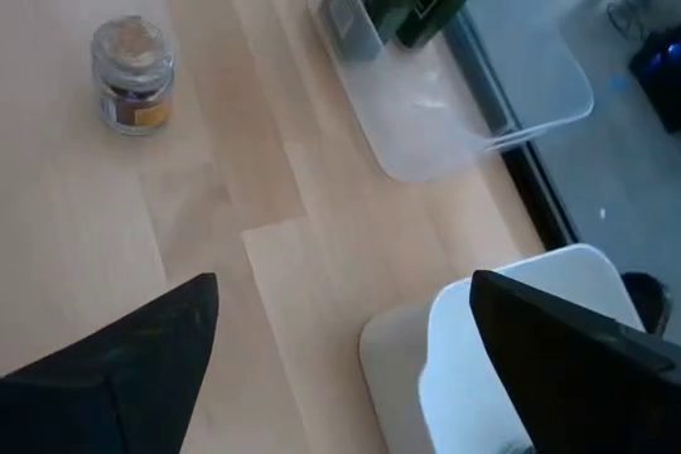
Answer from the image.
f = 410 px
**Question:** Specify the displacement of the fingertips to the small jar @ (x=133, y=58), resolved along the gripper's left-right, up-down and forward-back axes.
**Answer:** 3.6 inches to the left, 2.5 inches up, 4.5 inches forward.

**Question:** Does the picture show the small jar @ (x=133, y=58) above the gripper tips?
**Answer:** Yes.

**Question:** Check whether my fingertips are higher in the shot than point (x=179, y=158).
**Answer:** No.

